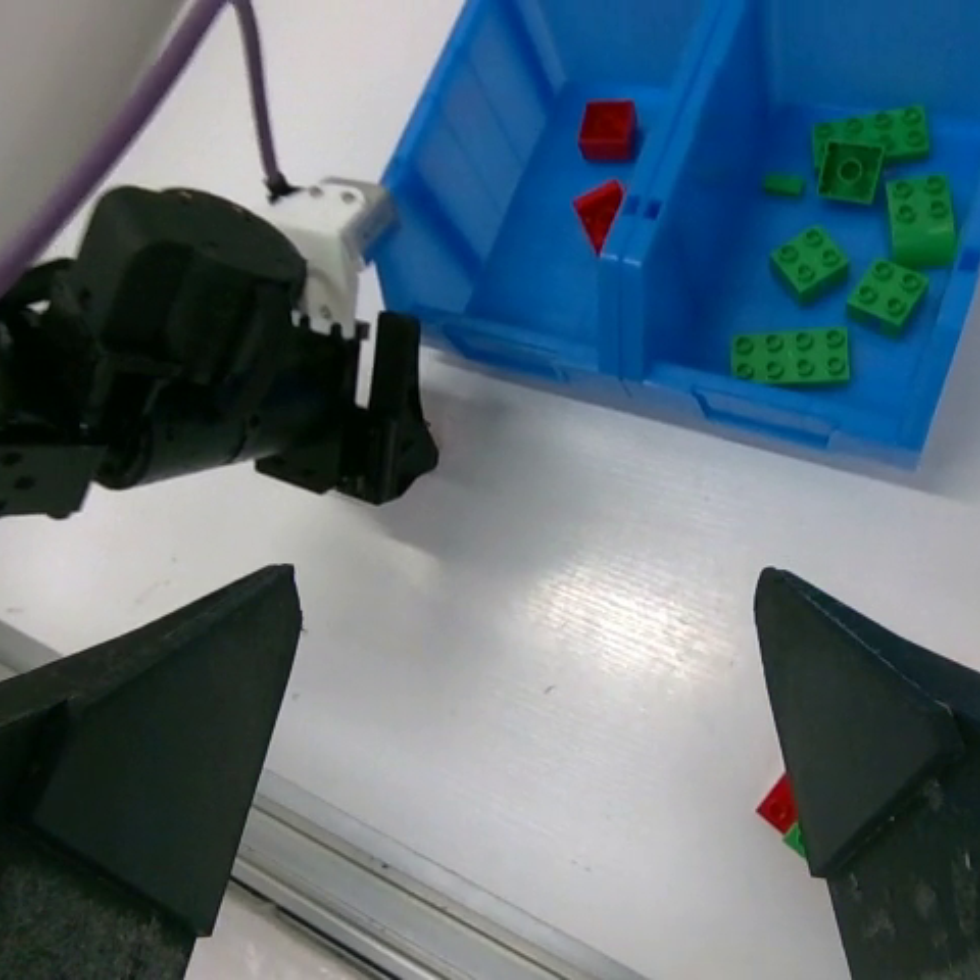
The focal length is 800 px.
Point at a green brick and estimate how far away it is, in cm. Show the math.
Position in the image: (793, 356)
Edges: (734, 363), (848, 354)
Apparent size = sqrt((848 - 734)^2 + (363 - 354)^2) = 114 px
True size ≈ 6.1 cm
Depth = focal length * true size / apparent size = 800 * 6.1 / 114 = 42.8 cm
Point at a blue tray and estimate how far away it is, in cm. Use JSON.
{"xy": [488, 260], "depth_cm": 53.1}
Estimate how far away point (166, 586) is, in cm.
53.5
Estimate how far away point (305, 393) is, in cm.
37.5
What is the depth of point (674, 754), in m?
0.411
